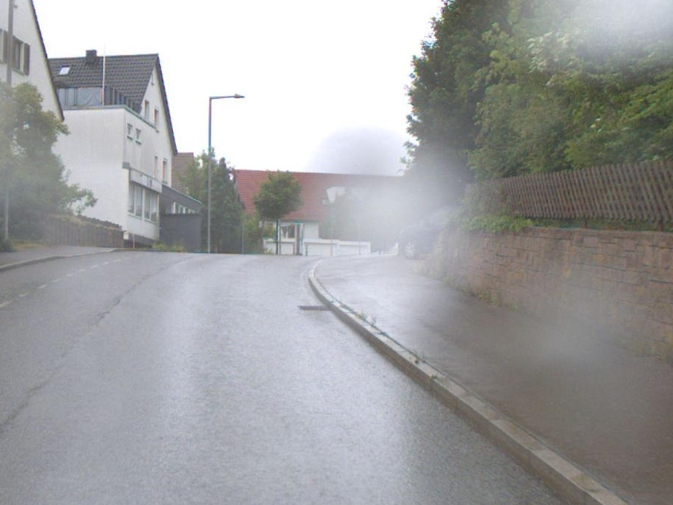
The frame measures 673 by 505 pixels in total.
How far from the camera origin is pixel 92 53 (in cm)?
6907

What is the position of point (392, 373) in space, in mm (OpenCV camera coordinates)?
(546, 1143, 12096)

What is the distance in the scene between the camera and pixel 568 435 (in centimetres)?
806

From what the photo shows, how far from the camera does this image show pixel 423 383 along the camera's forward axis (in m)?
11.1

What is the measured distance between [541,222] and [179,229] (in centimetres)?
4755

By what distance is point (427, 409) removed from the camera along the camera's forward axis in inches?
388

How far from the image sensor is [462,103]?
38.1 meters

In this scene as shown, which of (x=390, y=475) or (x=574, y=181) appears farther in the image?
(x=574, y=181)

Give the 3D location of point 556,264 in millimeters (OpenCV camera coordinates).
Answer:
(2840, 147, 15980)

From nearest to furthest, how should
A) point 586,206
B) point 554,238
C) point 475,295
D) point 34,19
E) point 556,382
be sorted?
point 556,382, point 586,206, point 554,238, point 475,295, point 34,19

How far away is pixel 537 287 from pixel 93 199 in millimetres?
33757

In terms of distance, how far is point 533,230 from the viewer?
56.7 ft

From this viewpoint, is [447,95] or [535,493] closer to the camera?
[535,493]

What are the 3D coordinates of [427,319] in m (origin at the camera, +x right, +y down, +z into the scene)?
(1.24, 0.87, 16.70)

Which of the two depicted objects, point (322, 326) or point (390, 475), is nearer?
point (390, 475)

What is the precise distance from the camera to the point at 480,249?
20838mm

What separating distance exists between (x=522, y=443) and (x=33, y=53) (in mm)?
43631

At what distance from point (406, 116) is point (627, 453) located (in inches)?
1297

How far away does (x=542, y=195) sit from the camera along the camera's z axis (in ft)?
56.2

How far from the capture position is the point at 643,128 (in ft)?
51.0

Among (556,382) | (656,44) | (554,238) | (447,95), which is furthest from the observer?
(447,95)

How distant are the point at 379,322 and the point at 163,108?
57.1 m

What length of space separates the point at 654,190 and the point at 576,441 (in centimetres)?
563
